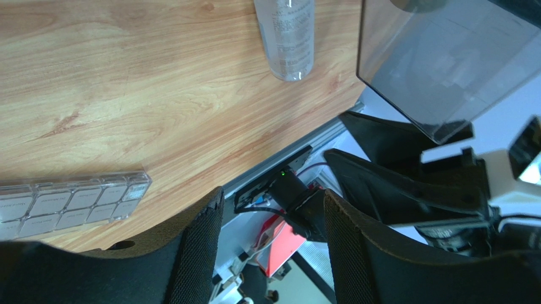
> If the gridded palette were pushed farther away from the gripper in the camera view, which side of the gripper would it end up on, right or left?
left
> Zoomed in at the bottom of this image and scrolling up, which of the bottle seen at (284, 15) or the gridded palette comes into view first?
the gridded palette
> To correct an aim that landed on the bottle seen at (284, 15) when the gridded palette was the target, which way in the image should it move, left or right?
left
